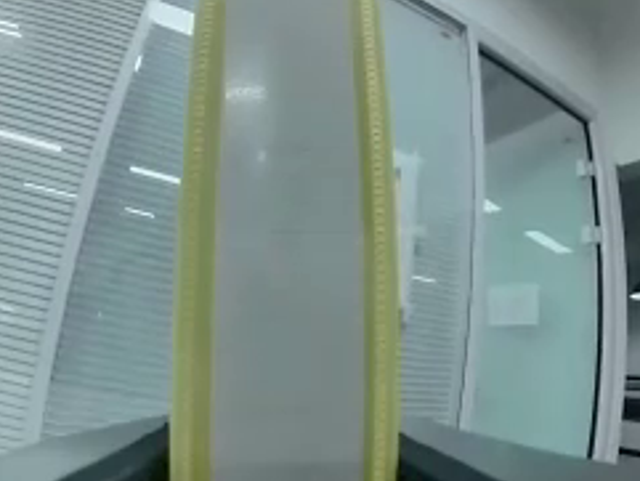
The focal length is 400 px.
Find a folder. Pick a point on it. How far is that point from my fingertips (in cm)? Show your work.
Where the fingertips would meet: pixel (293, 402), depth ≈ 11.0 cm
Folder: pixel (274, 341), depth ≈ 6.6 cm
Ahead = object depth - fingertip depth = 6.6 - 11.0 = -4.4 cm
Right of the fingertips ≈ -0.7 cm
Down from the fingertips ≈ -3.2 cm
Straight-line distance = sqrt(ahead^2 + right^2 + down^2) = sqrt((-4.4)^2 + (-0.7)^2 + (-3.2)^2) = 5.5 cm
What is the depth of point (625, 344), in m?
1.42
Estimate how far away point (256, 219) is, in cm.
7.0
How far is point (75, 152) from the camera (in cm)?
82.2
